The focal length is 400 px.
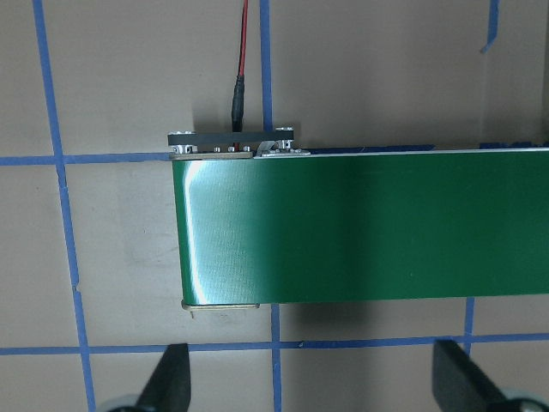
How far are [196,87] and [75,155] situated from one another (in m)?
0.159

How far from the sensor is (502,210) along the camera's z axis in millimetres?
391

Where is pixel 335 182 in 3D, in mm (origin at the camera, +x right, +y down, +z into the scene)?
(57, -24, 384)

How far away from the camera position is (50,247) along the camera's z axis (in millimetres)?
471

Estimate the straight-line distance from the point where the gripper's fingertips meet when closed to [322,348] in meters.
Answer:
0.363

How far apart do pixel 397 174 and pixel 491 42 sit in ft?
0.630

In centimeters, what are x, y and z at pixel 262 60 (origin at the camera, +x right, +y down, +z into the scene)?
(-1.5, -15.9, 43.0)

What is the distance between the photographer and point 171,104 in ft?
1.439

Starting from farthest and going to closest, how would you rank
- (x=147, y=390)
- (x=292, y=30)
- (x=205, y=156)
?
1. (x=292, y=30)
2. (x=205, y=156)
3. (x=147, y=390)

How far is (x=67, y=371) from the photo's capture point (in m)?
0.504

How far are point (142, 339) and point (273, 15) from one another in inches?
16.13

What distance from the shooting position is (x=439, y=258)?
399 mm

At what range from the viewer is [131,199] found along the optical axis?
46.0 cm

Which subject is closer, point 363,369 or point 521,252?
point 521,252

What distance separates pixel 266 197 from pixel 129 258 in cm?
19.9

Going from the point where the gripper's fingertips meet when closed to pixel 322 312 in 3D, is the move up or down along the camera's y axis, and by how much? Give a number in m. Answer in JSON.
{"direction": "down", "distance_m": 0.071}

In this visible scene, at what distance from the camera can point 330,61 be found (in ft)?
1.414

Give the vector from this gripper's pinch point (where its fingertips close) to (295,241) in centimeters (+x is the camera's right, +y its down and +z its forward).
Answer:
(0.6, -2.4, 23.5)

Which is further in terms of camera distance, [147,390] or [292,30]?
[292,30]

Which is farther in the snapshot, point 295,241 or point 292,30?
point 292,30

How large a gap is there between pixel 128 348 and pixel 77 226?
16.5cm

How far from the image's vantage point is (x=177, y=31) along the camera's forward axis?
42.3 cm

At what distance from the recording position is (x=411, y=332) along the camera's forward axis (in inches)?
19.51

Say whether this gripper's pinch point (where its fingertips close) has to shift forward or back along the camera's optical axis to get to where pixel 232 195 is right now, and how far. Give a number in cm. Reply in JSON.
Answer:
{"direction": "forward", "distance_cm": 22.6}

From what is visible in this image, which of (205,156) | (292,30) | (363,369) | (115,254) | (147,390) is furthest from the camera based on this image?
(363,369)

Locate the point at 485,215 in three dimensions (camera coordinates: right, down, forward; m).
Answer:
(0.205, 0.007, 0.391)

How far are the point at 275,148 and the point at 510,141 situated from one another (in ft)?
0.878
